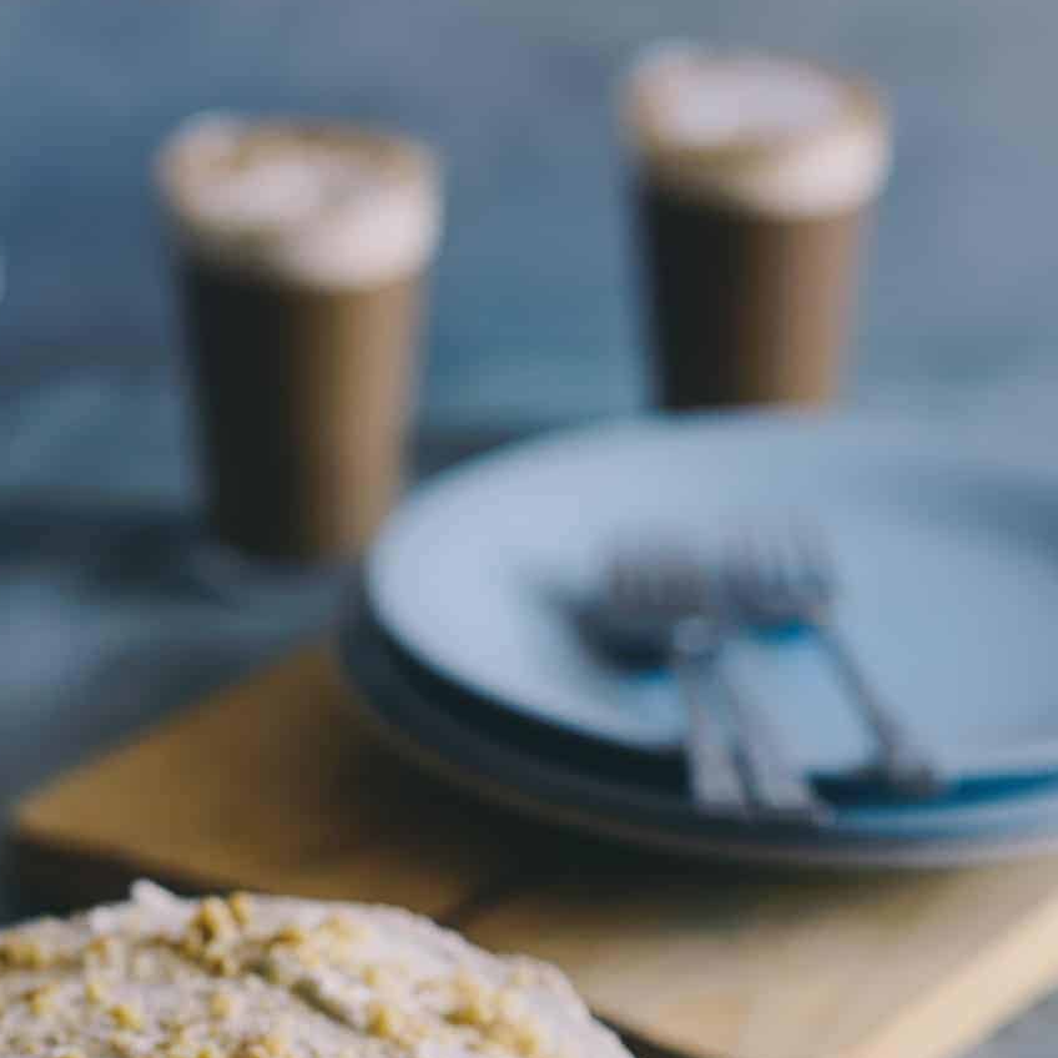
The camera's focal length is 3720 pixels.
the metal fork at x=807, y=601 grasp width = 2cm
the metal fork at x=807, y=601 observed depth = 103cm
